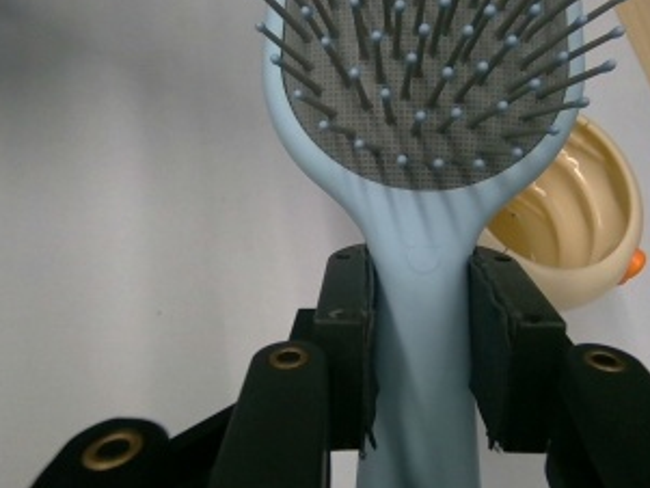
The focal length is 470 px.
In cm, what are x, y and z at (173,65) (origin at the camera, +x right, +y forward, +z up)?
(-9.7, 31.6, 11.6)

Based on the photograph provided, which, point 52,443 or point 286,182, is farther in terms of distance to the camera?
point 286,182

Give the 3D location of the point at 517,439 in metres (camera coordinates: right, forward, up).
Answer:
(0.029, 0.069, -0.030)

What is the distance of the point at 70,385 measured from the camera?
9.70 inches

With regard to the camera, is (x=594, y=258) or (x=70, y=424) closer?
(x=594, y=258)

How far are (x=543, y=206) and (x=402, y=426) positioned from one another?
20.0 centimetres

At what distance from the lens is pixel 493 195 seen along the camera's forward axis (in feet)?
0.280

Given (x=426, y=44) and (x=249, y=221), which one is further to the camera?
(x=249, y=221)

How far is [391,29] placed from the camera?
8.3cm

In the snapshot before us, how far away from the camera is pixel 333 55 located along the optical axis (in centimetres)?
8.3

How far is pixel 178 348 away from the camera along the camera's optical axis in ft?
0.837

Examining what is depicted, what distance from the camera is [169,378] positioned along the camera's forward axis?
250mm

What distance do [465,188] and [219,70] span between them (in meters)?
0.272

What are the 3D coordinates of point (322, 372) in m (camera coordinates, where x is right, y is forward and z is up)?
(0.000, 0.064, -0.018)

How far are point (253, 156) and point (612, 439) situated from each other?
0.888ft

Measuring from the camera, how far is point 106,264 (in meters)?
0.269

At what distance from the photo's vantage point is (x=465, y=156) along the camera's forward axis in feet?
0.278

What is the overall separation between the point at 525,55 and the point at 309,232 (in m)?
0.206

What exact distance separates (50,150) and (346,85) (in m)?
0.263

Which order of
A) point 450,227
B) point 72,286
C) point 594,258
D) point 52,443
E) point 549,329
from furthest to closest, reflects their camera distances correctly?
1. point 72,286
2. point 52,443
3. point 594,258
4. point 450,227
5. point 549,329

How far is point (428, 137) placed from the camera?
0.278ft

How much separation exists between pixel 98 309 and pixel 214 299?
6.0cm

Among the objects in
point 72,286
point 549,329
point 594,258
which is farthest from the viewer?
point 72,286
